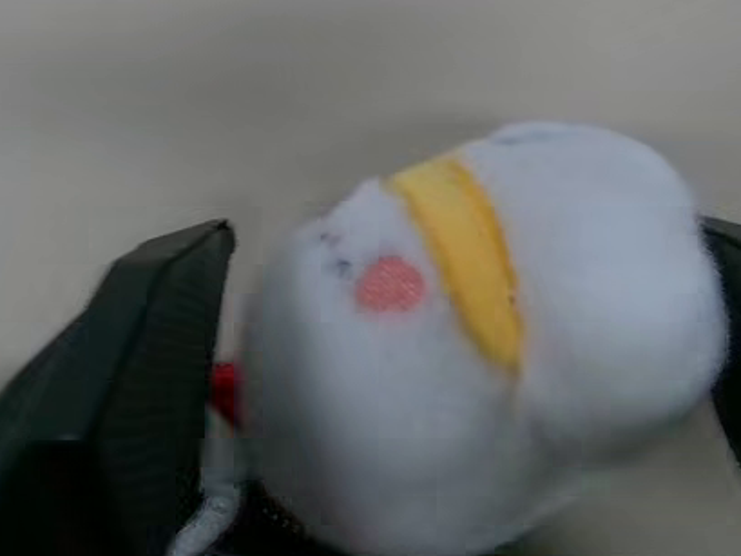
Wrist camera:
(1) open gripper how much for the white fluffy charm?
Solution: About 4.4cm
(2) Longest side of the white fluffy charm — how long?
Solution: About 6.5cm
(3) what is distance of the white fluffy charm to the camera
Solution: About 7.6cm
